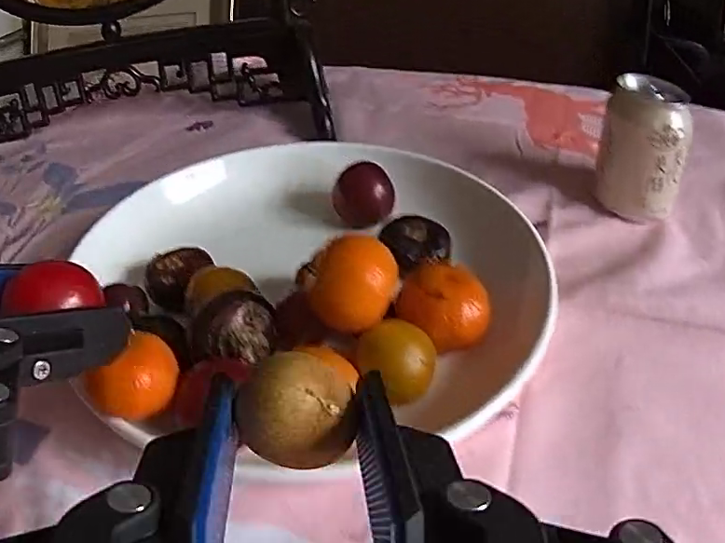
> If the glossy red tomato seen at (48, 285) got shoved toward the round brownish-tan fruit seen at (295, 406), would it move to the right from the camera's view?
yes
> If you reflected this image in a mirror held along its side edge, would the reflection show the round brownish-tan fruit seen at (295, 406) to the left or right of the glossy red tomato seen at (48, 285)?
left
